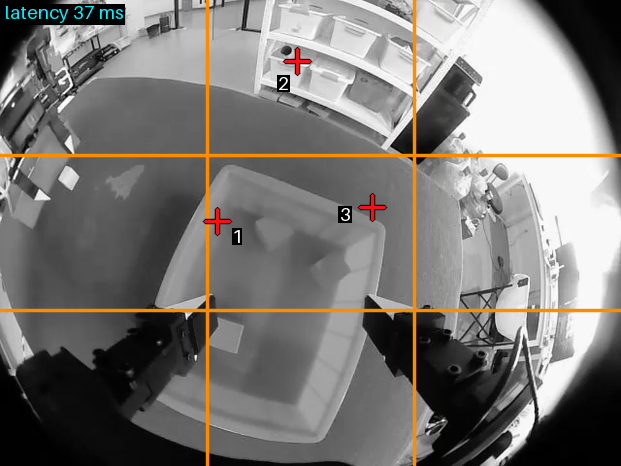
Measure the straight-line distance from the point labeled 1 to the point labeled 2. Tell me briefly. It comes to 137.2 centimetres.
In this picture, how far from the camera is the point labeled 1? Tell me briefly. Close to 21.3 centimetres.
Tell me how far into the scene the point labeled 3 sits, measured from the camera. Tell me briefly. 28.5 centimetres from the camera.
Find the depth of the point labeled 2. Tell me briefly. It's about 103.8 centimetres away.
